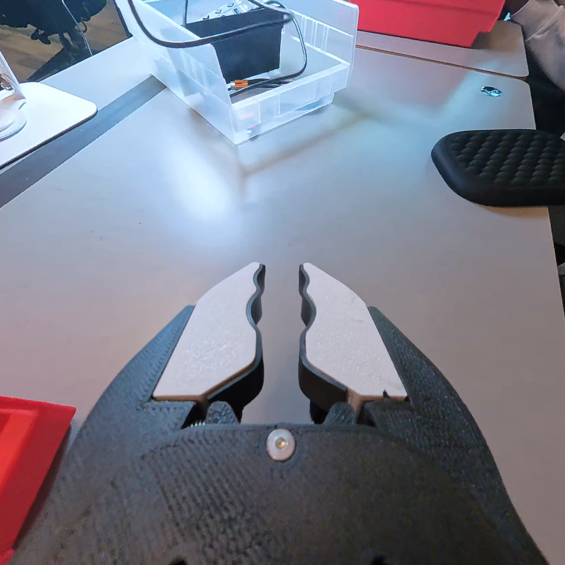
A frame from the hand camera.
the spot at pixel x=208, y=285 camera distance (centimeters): 21.8
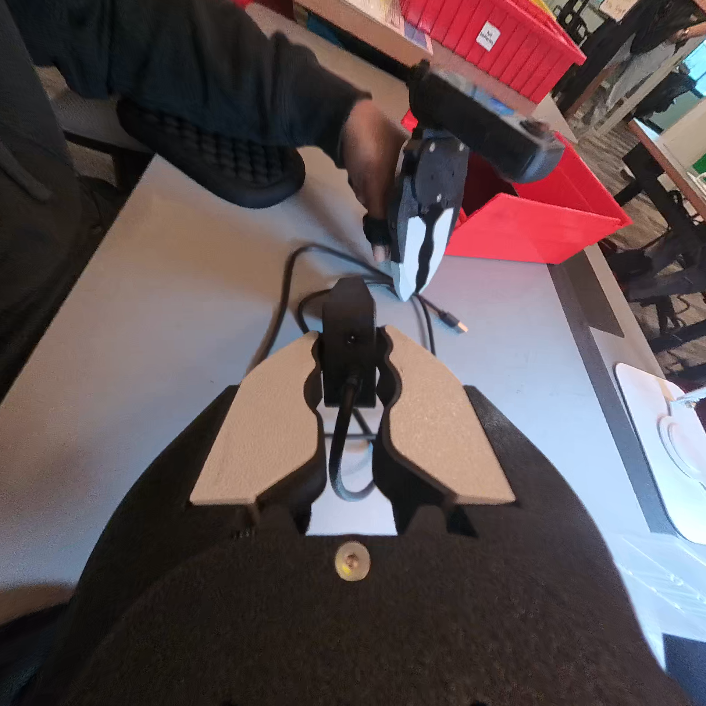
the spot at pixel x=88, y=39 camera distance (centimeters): 24.0
